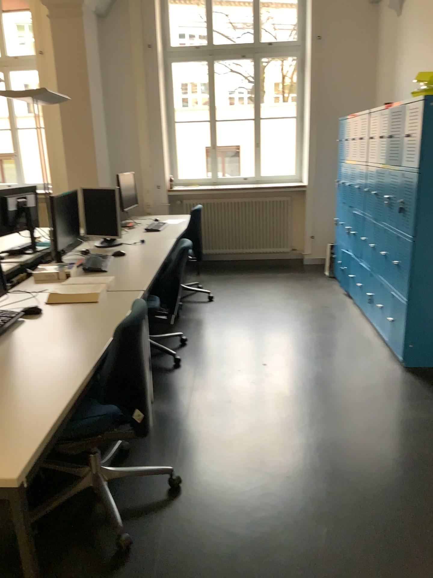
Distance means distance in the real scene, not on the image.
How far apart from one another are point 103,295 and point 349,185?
260 cm

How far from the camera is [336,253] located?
480 centimetres

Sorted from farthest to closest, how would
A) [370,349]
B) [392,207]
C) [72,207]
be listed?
[72,207]
[370,349]
[392,207]

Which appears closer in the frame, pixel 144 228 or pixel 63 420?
pixel 63 420

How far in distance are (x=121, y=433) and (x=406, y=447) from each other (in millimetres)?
1421

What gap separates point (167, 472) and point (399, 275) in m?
1.93

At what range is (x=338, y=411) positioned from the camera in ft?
9.10

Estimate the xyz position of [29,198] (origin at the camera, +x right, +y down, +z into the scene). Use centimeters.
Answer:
(-155, -70, 399)

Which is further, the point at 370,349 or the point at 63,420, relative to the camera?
the point at 370,349

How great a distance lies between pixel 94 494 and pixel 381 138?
2.84 m

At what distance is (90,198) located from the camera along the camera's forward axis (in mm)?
3926

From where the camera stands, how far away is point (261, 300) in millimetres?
4820

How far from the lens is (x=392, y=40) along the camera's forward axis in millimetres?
4578

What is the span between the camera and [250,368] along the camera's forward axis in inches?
131

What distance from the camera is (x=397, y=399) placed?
2.87 meters

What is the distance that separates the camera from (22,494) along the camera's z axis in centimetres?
127

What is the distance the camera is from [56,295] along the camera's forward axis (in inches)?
101

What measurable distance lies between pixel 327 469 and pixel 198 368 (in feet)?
4.24

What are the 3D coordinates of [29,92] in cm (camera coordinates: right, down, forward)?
(-142, -145, 367)

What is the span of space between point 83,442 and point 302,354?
1.95 meters

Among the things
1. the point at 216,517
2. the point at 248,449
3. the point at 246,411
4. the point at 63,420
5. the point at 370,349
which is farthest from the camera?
the point at 370,349

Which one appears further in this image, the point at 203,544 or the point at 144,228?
the point at 144,228

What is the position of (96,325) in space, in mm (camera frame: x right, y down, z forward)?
(-533, 191, 2160)
